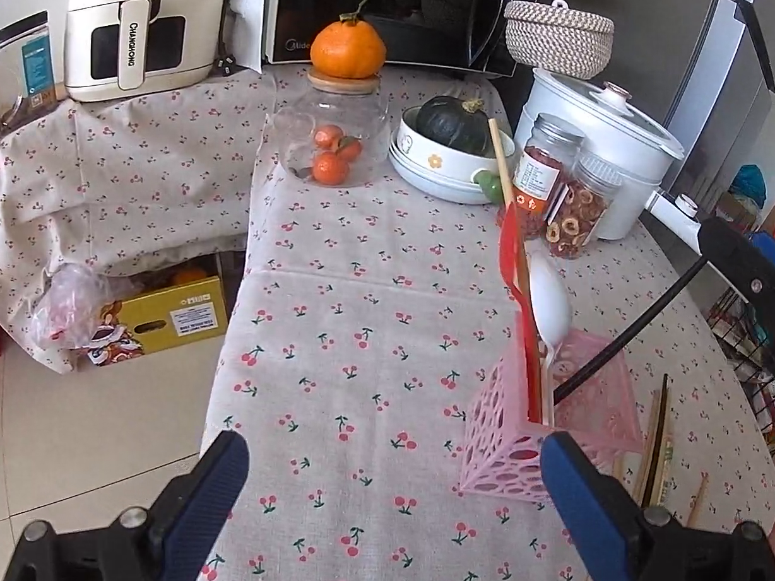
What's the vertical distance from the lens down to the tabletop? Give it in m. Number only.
0.237
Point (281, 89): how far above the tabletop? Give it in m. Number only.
0.072
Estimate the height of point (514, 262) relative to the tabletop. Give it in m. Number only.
0.131
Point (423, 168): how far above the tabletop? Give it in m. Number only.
0.041
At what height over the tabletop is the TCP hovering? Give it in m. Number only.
0.116
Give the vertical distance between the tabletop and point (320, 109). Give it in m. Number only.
0.093
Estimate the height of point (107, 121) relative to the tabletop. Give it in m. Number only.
0.077
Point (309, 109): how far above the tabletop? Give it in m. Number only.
0.090
